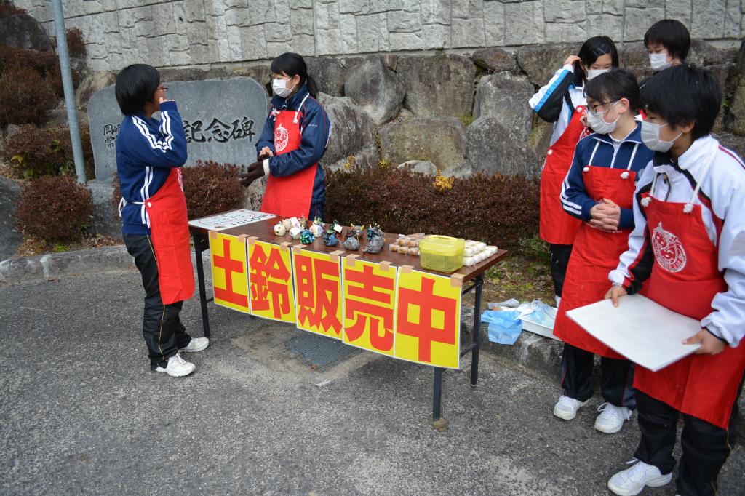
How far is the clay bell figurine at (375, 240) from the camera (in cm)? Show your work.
Opposite edges: (376, 224), (374, 253)
True size ~ 19.2 cm
Size in pixels = sqrt((376 - 374)**2 + (253 - 224)**2) = 29 px
Focal length ~ 540 px
Distance = focal length * true size / size in pixels = 540 * 19.2 / 29 = 357.5 cm
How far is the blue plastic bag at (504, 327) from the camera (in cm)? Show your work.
Opposite edges: (481, 321), (522, 321)
True size ~ 30.6 cm
Size in pixels = 522 - 481 = 41 px
Distance = focal length * true size / size in pixels = 540 * 30.6 / 41 = 403.0 cm
